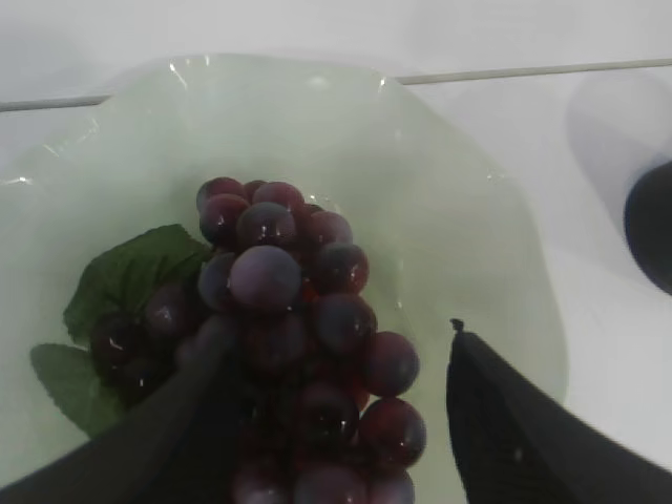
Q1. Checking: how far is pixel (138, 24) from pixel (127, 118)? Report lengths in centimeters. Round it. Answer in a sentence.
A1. Pixel (138, 24) and pixel (127, 118) sit about 9 cm from each other.

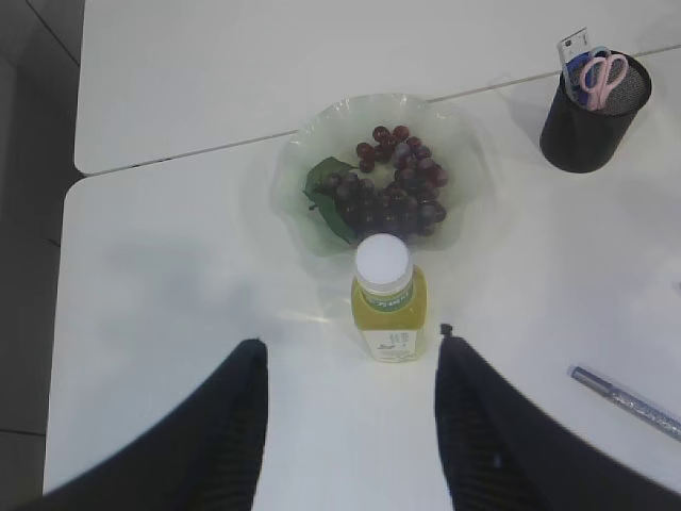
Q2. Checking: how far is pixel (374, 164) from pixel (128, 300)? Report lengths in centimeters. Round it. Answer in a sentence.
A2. Pixel (374, 164) and pixel (128, 300) sit about 32 cm from each other.

